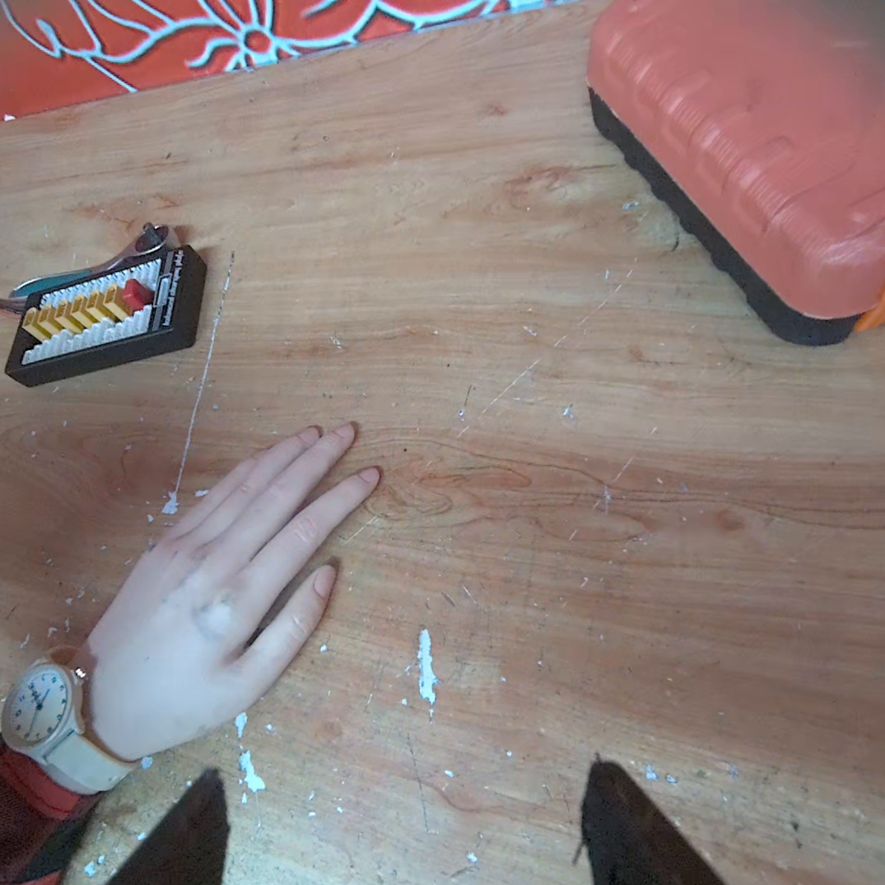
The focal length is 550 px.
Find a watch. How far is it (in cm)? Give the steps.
Pixel: (41, 714)
Edges: (16, 688), (132, 768)
Span in the image = √((132 − 16)² + (768 − 688)²) = 141 px
True span ≈ 6.0 cm
Depth = focal length × true span ÷ span in the image = 550 × 6.0 ÷ 141 = 23.4 cm
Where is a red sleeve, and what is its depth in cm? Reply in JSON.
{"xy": [3, 825], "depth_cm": 22.2}
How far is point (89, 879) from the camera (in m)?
0.250
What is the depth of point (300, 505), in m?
0.280
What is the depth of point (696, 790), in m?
0.194
